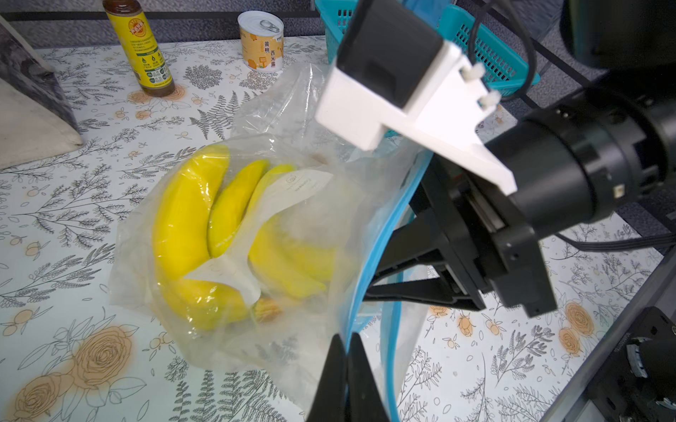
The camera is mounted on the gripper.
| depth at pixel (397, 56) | 7.5 cm |
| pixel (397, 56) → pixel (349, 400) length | 10.0 cm |
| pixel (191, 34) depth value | 47.1 cm |
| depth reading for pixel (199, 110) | 36.9 cm |
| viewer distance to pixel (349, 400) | 7.1 cm |
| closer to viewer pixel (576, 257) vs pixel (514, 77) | pixel (576, 257) |
